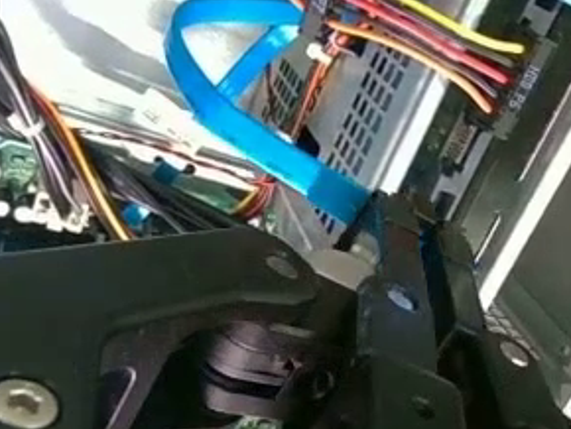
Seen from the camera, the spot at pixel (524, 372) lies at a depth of 12.0 centimeters.
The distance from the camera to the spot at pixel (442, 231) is 15.7 centimeters.
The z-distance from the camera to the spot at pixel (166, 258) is 10.4 centimeters.
